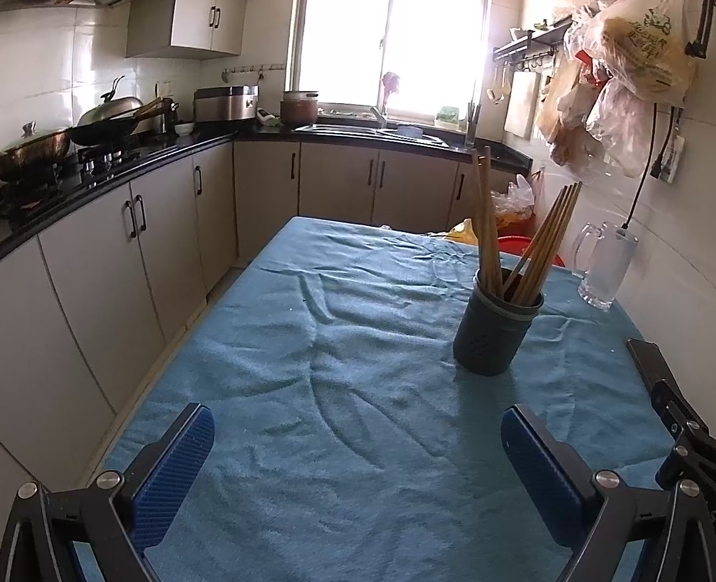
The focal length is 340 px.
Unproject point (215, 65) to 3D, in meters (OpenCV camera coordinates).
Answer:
(-0.936, -1.496, 1.734)

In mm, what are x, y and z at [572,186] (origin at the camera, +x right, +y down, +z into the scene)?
(241, -121, 314)

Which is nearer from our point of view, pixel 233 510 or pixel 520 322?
pixel 233 510

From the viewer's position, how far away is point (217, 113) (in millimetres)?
1411

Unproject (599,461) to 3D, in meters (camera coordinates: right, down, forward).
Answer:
(0.260, 0.179, 0.260)

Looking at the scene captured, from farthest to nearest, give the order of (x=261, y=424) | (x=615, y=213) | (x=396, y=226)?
(x=396, y=226) > (x=615, y=213) > (x=261, y=424)

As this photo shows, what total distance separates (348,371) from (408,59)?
81.19 inches

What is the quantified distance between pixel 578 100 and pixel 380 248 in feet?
2.839

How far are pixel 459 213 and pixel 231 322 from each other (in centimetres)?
139.5

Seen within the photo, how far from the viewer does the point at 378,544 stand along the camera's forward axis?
19.8 centimetres

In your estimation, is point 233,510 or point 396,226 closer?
point 233,510

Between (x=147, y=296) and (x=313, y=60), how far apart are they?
1.727 metres

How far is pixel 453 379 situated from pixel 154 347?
1.210 meters

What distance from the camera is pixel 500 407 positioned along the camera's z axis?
0.327 m

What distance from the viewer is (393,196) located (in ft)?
5.142

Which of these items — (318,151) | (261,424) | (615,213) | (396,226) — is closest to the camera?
(261,424)

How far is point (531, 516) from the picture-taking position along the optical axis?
21.7cm

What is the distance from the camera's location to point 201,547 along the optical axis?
17.4 centimetres

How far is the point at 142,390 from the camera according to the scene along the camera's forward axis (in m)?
1.068

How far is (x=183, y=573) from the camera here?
152mm

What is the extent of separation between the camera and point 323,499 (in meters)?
0.227

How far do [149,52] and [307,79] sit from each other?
40.90 inches

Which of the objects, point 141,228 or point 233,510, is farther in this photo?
point 141,228
